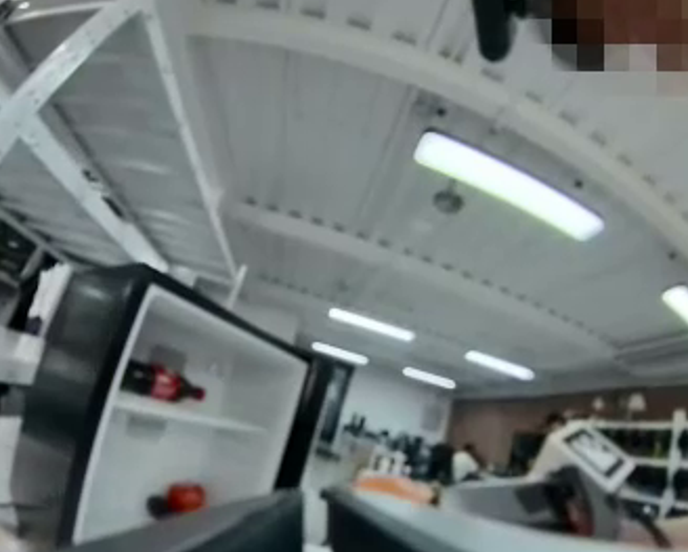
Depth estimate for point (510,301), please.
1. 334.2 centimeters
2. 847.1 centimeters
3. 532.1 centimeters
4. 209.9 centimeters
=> 1.
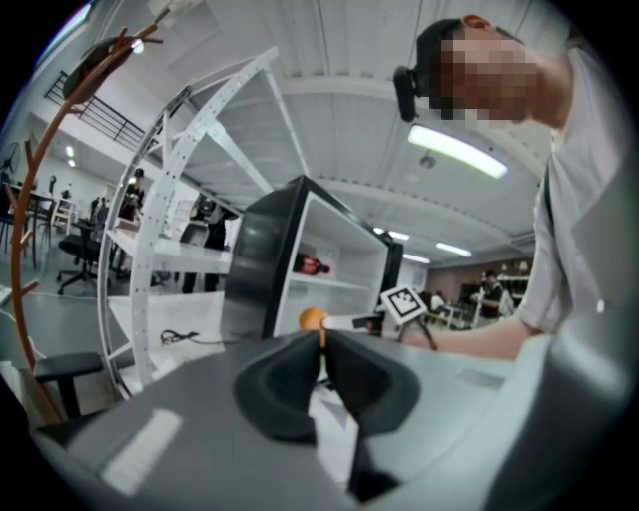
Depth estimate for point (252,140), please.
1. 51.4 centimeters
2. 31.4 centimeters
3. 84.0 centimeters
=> 3.
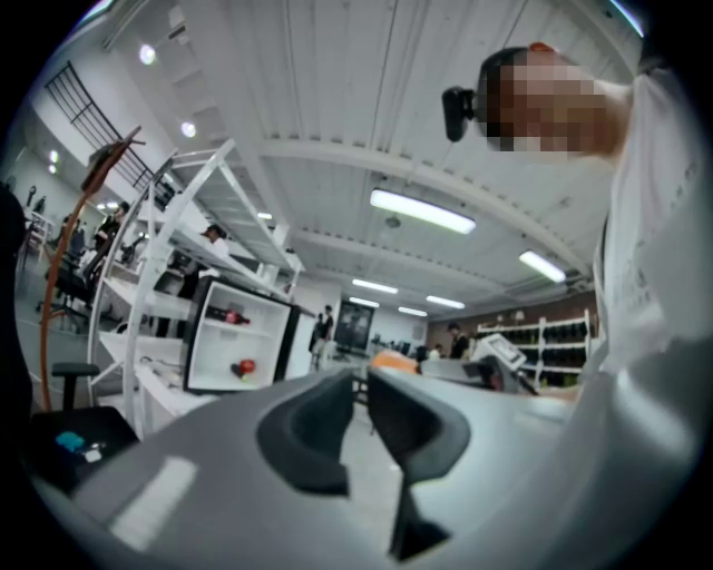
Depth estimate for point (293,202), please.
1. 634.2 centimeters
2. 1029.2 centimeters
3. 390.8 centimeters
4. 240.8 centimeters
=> 4.
